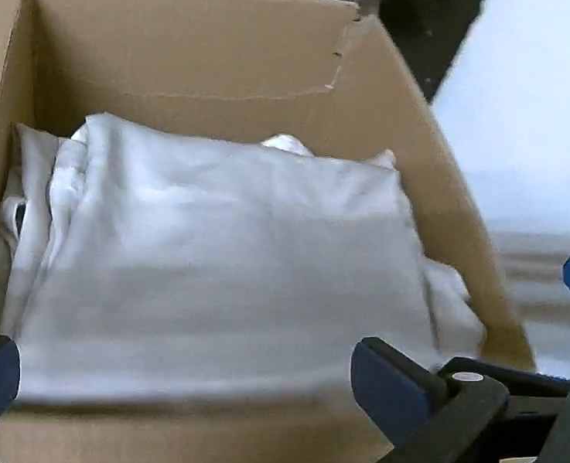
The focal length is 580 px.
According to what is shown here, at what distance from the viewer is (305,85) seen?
46.1 centimetres

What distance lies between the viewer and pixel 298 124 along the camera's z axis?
48.3cm

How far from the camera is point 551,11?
1.175 ft

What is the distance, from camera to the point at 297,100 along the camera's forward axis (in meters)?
0.468

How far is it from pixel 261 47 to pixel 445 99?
0.163 m

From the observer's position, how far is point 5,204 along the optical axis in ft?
0.821

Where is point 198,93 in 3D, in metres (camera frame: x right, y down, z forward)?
(-0.067, -0.109, 0.443)

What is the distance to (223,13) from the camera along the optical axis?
1.318 feet

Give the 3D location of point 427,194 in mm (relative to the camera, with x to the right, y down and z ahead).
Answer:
(88, -22, 349)

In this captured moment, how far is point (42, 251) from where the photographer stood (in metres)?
0.244

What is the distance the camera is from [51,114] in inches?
16.65

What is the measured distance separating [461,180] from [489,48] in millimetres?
154

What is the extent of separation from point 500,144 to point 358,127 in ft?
0.381

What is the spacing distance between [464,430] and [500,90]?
392 millimetres

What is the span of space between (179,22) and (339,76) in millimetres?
138

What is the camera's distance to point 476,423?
0.271ft

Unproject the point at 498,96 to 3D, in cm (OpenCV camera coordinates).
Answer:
(16.9, -10.1, 42.2)
